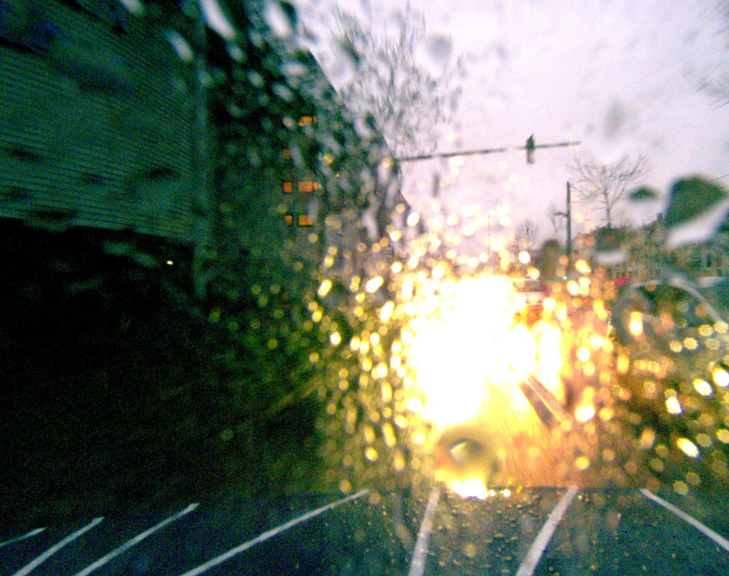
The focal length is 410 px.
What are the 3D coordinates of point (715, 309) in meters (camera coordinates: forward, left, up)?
(5.27, -5.30, -0.33)

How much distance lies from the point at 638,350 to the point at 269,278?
34500mm

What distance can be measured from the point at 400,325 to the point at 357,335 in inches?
147

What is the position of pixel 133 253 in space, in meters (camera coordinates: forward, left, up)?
(21.91, 10.75, 1.69)

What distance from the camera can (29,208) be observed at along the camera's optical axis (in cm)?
1678

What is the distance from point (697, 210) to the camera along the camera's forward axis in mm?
65446

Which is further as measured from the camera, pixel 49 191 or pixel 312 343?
pixel 49 191

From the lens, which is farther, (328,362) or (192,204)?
(192,204)

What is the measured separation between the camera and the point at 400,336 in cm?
1279

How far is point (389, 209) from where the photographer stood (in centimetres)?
5677

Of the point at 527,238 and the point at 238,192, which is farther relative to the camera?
the point at 527,238

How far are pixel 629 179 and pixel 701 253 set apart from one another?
189 ft

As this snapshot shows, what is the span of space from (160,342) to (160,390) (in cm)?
607

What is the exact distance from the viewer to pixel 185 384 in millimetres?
6606

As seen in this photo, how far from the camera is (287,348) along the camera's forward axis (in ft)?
30.6

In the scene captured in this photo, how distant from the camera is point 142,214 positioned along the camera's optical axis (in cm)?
2037

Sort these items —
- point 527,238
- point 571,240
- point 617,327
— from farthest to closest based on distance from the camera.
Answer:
point 527,238 > point 571,240 > point 617,327

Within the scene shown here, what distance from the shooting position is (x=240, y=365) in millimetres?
7809

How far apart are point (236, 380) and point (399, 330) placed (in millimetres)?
8112

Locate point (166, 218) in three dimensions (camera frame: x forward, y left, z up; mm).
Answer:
(21814, 9300, 3382)

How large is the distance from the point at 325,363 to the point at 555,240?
1208 inches

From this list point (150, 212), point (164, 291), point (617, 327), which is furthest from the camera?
point (150, 212)

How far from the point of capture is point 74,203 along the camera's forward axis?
58.6ft
